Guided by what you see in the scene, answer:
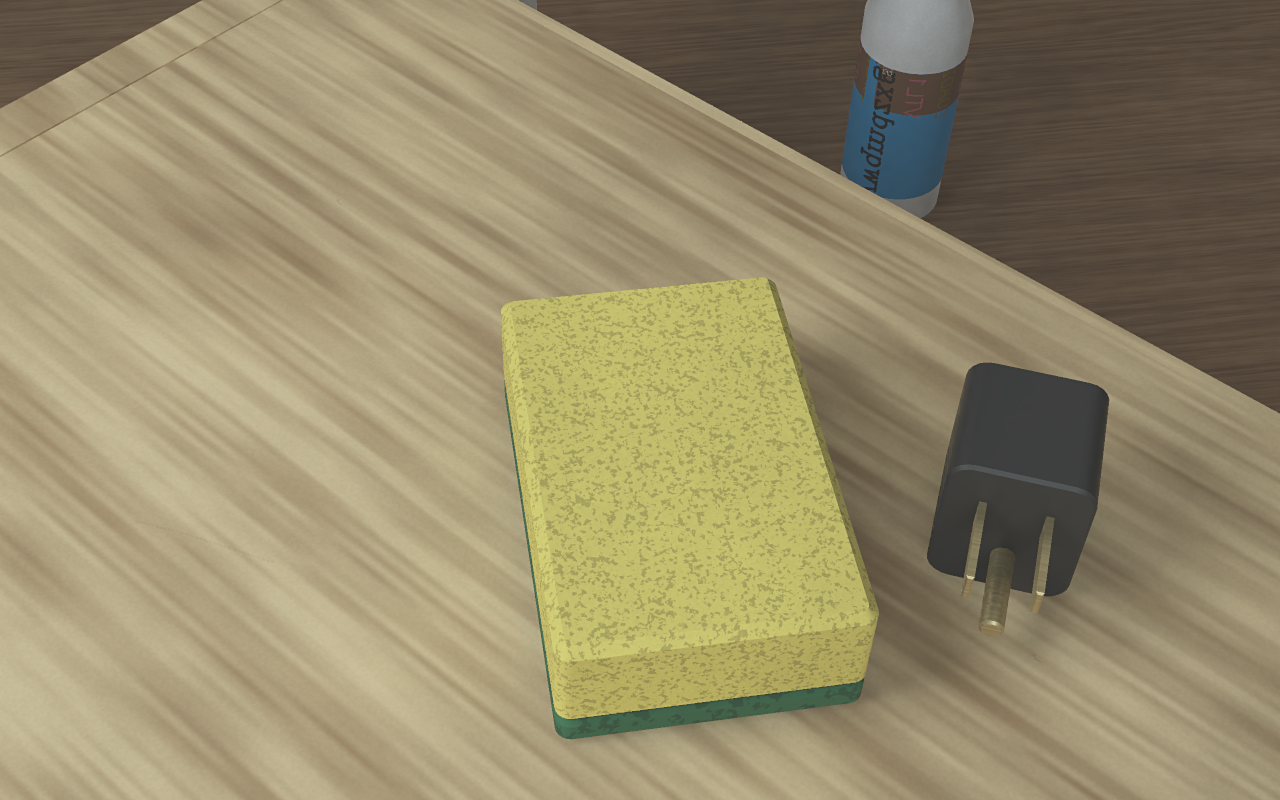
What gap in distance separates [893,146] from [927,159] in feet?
0.062

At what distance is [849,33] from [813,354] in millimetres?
549

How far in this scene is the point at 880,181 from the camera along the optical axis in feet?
2.526

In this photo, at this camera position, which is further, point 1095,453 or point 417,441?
point 417,441

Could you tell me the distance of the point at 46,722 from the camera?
308mm

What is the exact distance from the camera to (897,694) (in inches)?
12.48

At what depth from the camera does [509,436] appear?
0.358 meters

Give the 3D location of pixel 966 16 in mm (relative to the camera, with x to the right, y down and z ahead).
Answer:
(140, -164, 717)

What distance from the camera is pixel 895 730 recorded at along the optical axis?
1.022ft

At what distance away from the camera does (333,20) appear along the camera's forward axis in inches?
18.02

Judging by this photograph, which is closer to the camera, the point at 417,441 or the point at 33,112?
the point at 417,441

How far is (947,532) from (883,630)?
23 mm

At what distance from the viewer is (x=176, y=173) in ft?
1.355

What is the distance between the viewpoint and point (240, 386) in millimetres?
366

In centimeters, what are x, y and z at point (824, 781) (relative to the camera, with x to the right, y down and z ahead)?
(3.4, 6.9, 30.4)

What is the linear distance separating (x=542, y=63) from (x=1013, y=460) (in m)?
0.194

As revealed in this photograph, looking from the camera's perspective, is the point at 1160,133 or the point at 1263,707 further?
the point at 1160,133
